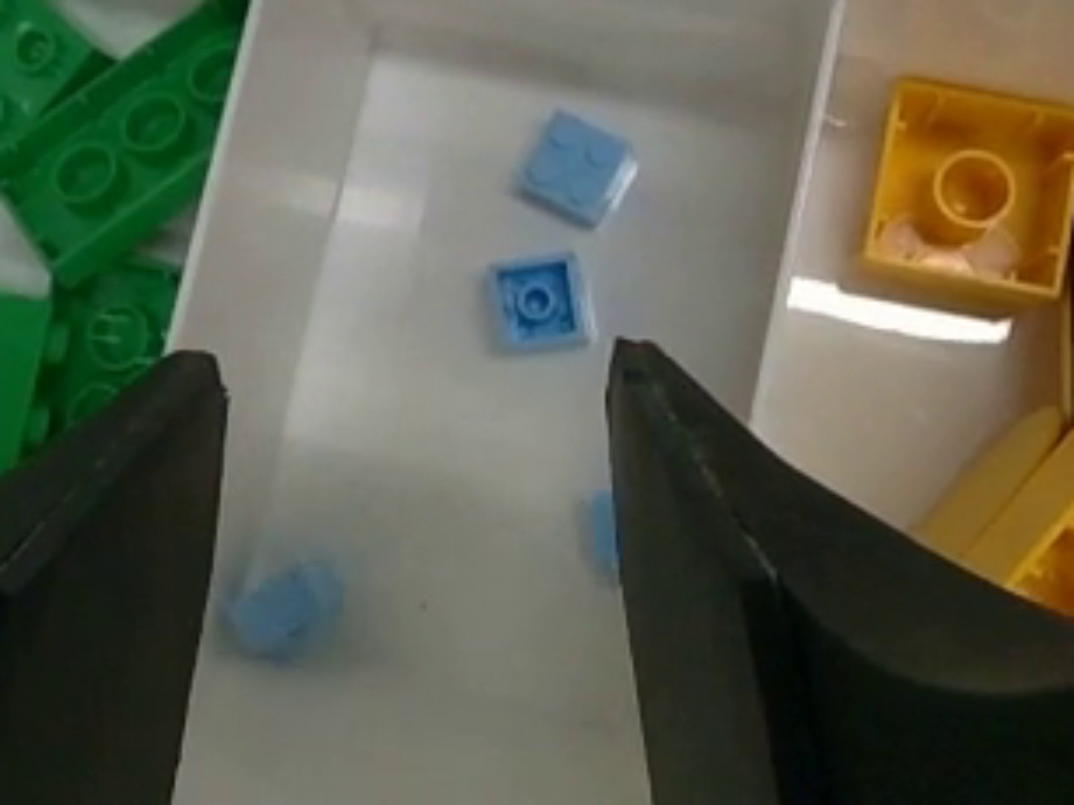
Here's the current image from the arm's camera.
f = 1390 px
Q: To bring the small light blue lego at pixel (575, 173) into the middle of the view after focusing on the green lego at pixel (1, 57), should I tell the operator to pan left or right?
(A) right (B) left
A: A
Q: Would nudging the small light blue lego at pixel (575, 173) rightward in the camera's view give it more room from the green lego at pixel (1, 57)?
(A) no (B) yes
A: B
